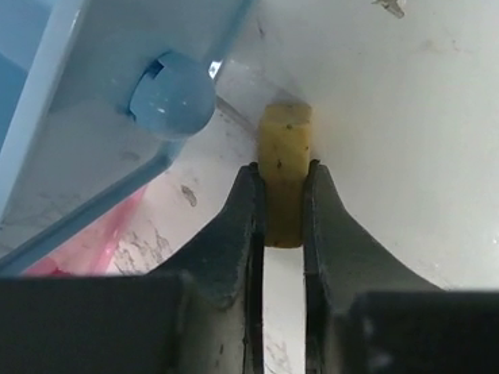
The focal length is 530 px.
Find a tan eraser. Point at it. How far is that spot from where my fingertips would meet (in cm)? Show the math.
Where the fingertips would meet: at (288, 185), depth ≈ 14.9 cm
Tan eraser: at (287, 131), depth ≈ 13.6 cm
Ahead = object depth − fingertip depth = 13.6 − 14.9 = -1.3 cm
Right of the fingertips ≈ 0.0 cm
Down from the fingertips ≈ -1.5 cm
Total distance = √(ahead² + right² + down²) = √((-1.3)² + 0.0² + (-1.5)²) = 2.0 cm
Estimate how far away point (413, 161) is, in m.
0.14
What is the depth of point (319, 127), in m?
0.15
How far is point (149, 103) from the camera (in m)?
0.11
